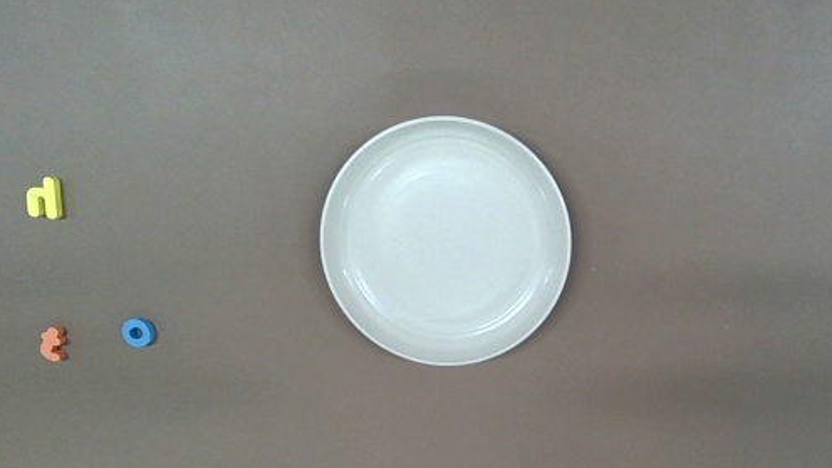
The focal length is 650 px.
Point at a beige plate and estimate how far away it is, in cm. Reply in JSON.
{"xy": [445, 239], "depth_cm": 53.5}
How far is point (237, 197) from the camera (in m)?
0.530
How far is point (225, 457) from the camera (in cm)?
59.9
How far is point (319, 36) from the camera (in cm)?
49.3
